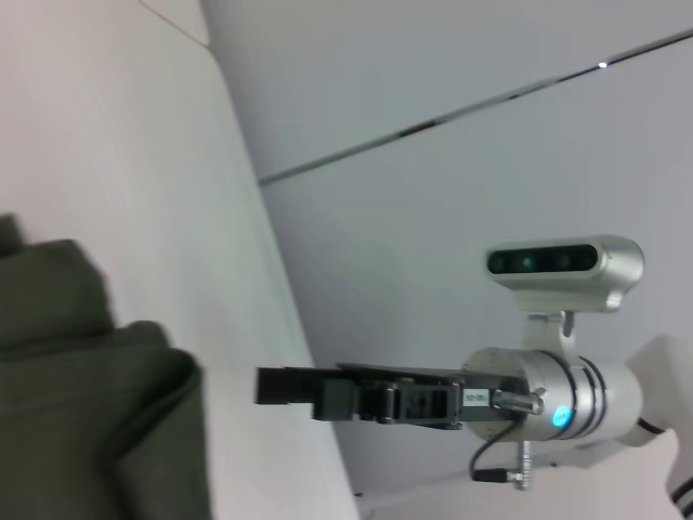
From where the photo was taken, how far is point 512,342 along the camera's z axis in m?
0.701

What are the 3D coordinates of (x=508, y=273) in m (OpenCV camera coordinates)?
(0.119, 0.006, 0.467)

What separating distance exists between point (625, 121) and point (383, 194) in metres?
0.248

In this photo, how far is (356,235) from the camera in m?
0.723

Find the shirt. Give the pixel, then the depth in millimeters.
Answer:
(77, 379), 275 millimeters

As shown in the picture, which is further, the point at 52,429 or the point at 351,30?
the point at 351,30

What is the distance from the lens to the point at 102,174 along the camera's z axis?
42.2 centimetres

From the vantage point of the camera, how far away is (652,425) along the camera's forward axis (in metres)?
0.505

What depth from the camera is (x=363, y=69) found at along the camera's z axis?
2.304 ft

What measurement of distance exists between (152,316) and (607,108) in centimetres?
48.7

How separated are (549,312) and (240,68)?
44.2 cm

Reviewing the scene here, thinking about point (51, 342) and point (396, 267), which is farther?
point (396, 267)

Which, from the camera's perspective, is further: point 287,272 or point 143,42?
point 287,272

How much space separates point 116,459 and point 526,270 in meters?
0.296

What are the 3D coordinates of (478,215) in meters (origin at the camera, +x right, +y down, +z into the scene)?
(0.146, -0.052, 0.694)

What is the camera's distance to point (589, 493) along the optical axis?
1277mm

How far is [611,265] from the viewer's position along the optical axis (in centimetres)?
41.7

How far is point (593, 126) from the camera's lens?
2.170ft
